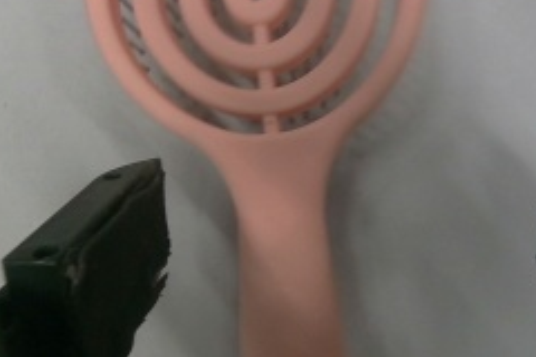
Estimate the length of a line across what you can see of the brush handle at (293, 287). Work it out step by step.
Physical size ≈ 2.1 cm
Edges: (238, 292), (334, 284)
Size in the image = √((334 − 238)² + (292 − 284)²) = 96 px
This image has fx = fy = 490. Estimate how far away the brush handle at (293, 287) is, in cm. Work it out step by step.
Depth = focal length × physical size / size in the image = 490 × 2.1 / 96 = 10.7 cm
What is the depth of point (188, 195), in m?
0.127
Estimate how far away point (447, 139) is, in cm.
14.1
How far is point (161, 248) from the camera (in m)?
0.091
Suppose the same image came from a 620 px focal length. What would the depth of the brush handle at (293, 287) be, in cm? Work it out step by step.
Depth = focal length × physical size / size in the image = 620 × 2.1 / 96 = 13.6 cm
